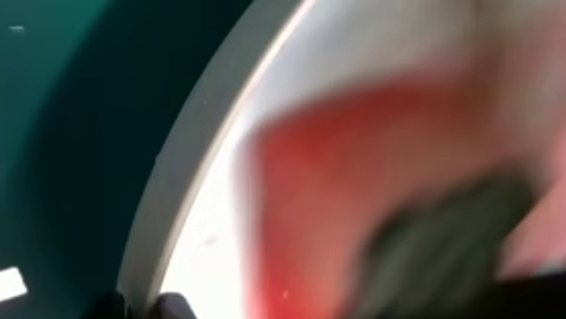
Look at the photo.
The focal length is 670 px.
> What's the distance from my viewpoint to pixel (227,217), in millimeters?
It's roughly 137mm from the lens.
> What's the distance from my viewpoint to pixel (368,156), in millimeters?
It's roughly 155mm from the lens.
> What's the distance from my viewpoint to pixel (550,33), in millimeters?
It's roughly 178mm from the lens.
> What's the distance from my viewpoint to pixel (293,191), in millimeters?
It's roughly 147mm from the lens.
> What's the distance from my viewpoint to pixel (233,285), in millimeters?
It's roughly 144mm from the lens.
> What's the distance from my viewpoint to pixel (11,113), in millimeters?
It's roughly 113mm from the lens.
